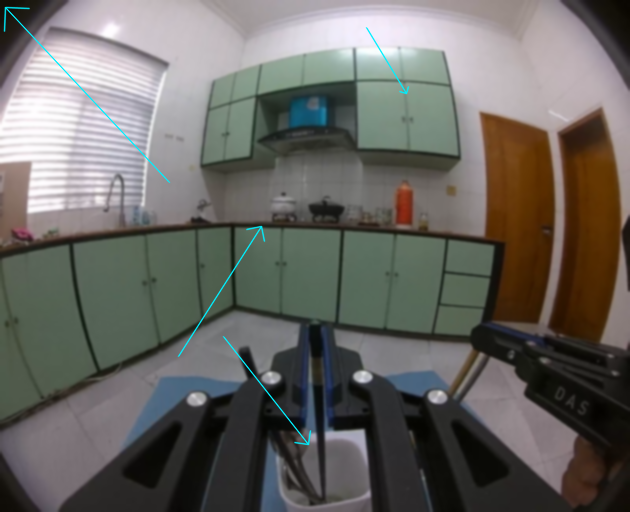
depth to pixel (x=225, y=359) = 132 cm
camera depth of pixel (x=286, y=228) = 179 cm
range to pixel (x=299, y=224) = 175 cm
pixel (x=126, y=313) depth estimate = 102 cm
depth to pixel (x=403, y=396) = 7 cm
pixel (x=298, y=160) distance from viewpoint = 220 cm
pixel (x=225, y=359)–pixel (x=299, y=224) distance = 106 cm
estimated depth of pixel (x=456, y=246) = 142 cm
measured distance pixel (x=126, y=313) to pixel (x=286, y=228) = 126 cm
